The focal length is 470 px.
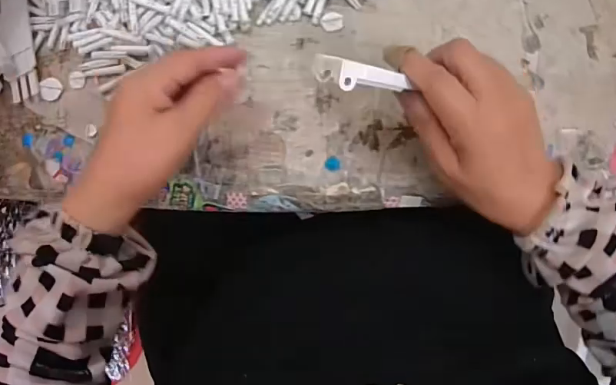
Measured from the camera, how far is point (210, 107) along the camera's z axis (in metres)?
0.29

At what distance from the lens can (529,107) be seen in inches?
10.71

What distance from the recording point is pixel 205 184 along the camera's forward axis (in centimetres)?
37.7

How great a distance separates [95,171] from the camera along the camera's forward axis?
273 millimetres

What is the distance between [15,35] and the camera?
0.36 m

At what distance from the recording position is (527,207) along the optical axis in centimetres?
27.8

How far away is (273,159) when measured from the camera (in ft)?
1.23
